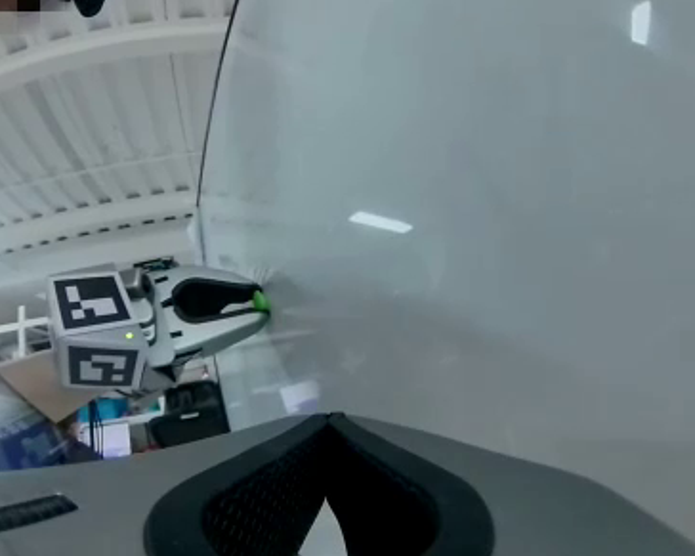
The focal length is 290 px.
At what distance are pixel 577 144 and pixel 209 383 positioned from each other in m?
1.825

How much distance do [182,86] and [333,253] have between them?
2.240 metres

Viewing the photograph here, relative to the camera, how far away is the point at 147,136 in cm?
186.1

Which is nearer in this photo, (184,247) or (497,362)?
(497,362)

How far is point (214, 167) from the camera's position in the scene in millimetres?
567

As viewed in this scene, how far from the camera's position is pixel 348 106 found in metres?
0.161

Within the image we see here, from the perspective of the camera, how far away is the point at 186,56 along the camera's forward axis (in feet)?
4.612

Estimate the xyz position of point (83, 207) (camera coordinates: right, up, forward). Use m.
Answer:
(-2.702, 0.707, 2.244)

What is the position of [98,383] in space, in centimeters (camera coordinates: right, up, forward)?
(-19.4, -8.5, 17.5)

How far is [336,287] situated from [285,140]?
148 mm

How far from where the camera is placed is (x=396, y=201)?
0.140 meters

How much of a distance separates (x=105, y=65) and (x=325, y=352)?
225.6cm

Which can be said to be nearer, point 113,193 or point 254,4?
point 254,4

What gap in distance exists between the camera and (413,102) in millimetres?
121

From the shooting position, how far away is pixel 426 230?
0.126 meters

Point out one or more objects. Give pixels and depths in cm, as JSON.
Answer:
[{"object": "magnet", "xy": [260, 297], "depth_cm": 31.0}]

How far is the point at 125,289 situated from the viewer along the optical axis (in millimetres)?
198
